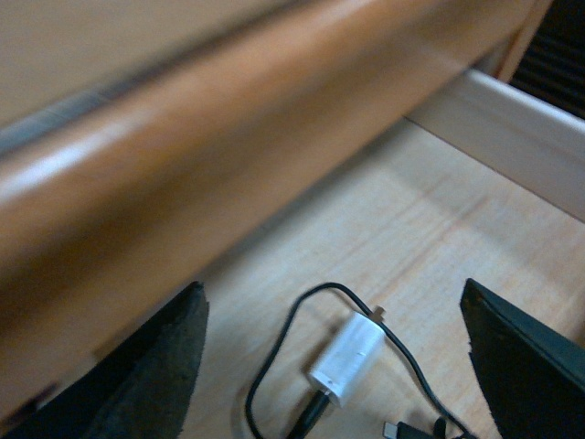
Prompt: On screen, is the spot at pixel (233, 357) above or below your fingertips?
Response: below

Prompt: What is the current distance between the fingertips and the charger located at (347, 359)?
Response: 13.4 cm

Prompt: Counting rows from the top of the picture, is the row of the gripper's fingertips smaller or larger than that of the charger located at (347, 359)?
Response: smaller

